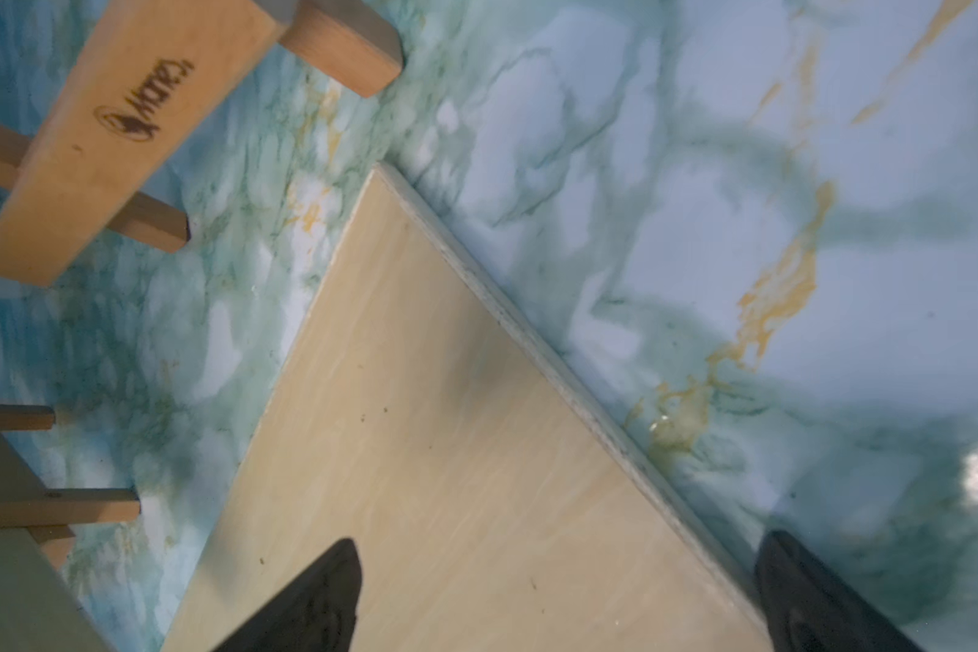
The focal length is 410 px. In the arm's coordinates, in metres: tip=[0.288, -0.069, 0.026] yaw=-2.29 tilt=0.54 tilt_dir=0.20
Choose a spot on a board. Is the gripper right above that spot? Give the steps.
Board: pixel (479, 507)
Spot straight below the gripper: (583, 512)
Offset right in the image ~ -0.035 m
Offset up in the image ~ -0.008 m
Image right, in the arm's axes = (cos(yaw), sin(yaw)) = (cos(-2.29), sin(-2.29)) = (-0.659, -0.752)
Image up, in the arm's axes = (-sin(yaw), cos(yaw)) = (0.752, -0.659)
Move = offset right * image right + offset up * image up = -0.035 * (-0.659, -0.752) + (-0.008) * (0.752, -0.659) = (0.017, 0.032) m
New position = tip + move = (0.288, -0.069) + (0.017, 0.032) = (0.305, -0.037) m
Length of the move = sqrt(0.017**2 + 0.032**2) = 0.036 m
Lined up (within 0.02 m)? 0.036 >= 0.02, so no
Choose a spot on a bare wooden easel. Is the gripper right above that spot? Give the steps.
Bare wooden easel: pixel (98, 133)
Spot straight below the gripper: (583, 512)
Offset right in the image ~ -0.117 m
Offset up in the image ~ 0.094 m
Image right, in the arm's axes = (cos(yaw), sin(yaw)) = (cos(-2.29), sin(-2.29)) = (-0.659, -0.752)
Image up, in the arm's axes = (-sin(yaw), cos(yaw)) = (0.752, -0.659)
Move = offset right * image right + offset up * image up = -0.117 * (-0.659, -0.752) + 0.094 * (0.752, -0.659) = (0.148, 0.026) m
New position = tip + move = (0.288, -0.069) + (0.148, 0.026) = (0.436, -0.043) m
Length of the move = sqrt(0.148**2 + 0.026**2) = 0.150 m
Lined up (within 0.02 m)? 0.150 >= 0.02, so no
